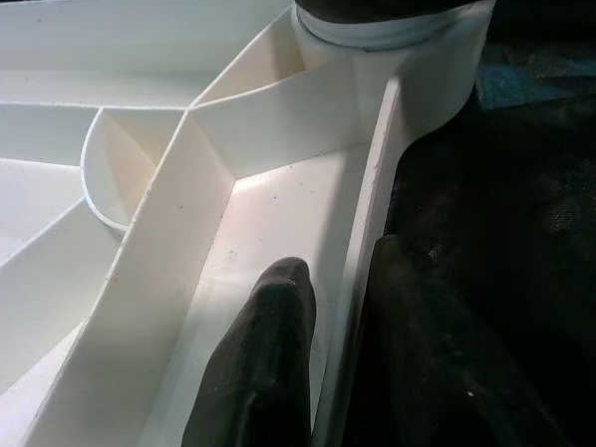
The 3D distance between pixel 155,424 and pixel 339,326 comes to 2.7 in.
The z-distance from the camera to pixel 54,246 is 5.0 in.
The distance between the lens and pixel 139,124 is 5.4 in.
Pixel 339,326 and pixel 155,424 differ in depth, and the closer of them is pixel 339,326.
